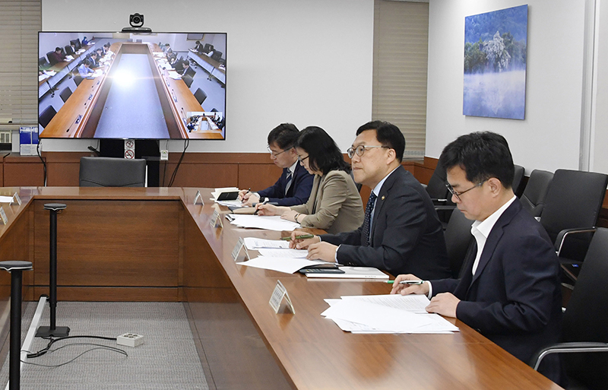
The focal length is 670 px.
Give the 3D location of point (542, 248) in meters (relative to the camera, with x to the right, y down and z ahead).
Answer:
(0.69, 0.16, 1.95)

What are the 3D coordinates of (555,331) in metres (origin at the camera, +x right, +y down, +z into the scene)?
(0.77, 0.41, 2.04)

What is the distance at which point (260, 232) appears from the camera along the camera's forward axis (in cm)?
351

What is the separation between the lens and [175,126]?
6.37 metres

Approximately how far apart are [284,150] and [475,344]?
3000mm

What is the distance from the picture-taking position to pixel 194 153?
6.79 metres

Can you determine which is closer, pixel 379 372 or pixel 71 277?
pixel 379 372

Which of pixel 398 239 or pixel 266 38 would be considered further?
pixel 266 38

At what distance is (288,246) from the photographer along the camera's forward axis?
3.08 meters

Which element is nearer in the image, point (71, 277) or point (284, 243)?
point (284, 243)

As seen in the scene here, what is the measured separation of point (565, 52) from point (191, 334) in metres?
3.20

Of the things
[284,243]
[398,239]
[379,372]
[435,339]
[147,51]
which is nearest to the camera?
[379,372]

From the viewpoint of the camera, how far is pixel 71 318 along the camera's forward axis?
14.1ft

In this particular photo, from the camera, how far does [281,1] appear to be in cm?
683

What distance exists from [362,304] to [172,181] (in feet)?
16.4

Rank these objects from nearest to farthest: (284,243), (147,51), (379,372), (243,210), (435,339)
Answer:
(379,372) < (435,339) < (284,243) < (243,210) < (147,51)

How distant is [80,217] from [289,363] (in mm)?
3415

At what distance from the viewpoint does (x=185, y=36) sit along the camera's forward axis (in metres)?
6.32

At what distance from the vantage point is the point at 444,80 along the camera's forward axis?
6.69 meters

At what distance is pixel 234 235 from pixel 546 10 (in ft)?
10.1

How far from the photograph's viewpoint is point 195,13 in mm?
6703

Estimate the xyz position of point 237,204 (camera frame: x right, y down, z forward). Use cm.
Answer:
(-44, 7, 448)

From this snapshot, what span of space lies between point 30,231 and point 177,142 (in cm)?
239
